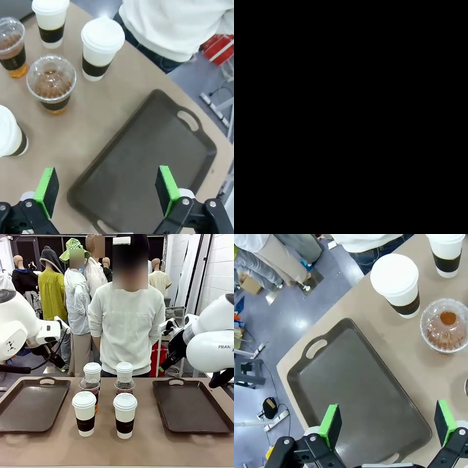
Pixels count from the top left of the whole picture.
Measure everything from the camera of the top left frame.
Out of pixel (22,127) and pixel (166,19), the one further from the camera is pixel (166,19).
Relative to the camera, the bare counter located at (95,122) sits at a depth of 17.6 in.
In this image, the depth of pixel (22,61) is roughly 14.9 in.
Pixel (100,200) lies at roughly 15.5 in from the camera.
